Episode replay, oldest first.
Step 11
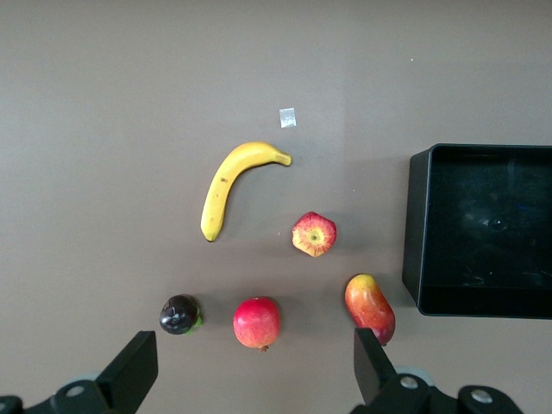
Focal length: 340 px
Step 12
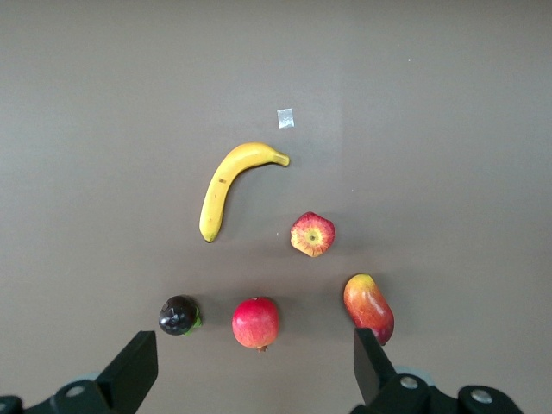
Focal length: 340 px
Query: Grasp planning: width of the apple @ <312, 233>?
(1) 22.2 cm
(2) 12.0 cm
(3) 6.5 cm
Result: 3
